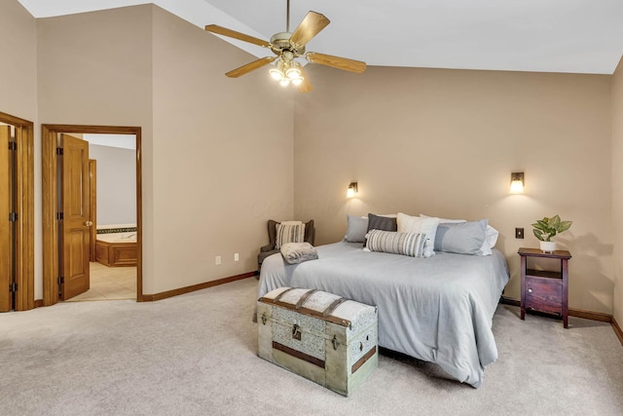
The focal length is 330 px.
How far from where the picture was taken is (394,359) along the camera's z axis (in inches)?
95.5

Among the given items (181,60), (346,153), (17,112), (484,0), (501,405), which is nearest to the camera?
(501,405)

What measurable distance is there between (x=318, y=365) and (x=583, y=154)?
10.9ft

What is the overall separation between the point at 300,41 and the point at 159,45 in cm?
223

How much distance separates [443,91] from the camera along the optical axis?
4.01m

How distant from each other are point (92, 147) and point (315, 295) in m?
7.45

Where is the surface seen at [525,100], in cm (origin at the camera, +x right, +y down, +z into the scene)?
(232, -116, 354)

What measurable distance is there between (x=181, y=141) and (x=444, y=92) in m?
3.30

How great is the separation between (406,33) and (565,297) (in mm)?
2912

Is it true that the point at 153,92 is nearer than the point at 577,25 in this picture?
No

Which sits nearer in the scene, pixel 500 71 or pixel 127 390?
pixel 127 390

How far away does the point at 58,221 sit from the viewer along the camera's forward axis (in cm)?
375

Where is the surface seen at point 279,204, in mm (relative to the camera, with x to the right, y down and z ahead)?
(-518, -64, 5324)

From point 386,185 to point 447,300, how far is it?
257 centimetres

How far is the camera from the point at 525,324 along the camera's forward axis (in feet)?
10.1

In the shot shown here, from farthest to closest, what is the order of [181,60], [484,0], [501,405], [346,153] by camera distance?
[346,153], [181,60], [484,0], [501,405]

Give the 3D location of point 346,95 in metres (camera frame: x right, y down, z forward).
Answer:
(0.51, -1.66, 4.81)

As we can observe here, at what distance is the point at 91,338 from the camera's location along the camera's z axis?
9.17 feet

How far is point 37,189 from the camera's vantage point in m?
3.54

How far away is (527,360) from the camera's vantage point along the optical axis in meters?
2.40

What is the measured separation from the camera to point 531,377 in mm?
2180

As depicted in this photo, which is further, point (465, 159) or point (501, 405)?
point (465, 159)

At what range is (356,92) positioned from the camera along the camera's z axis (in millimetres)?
4707
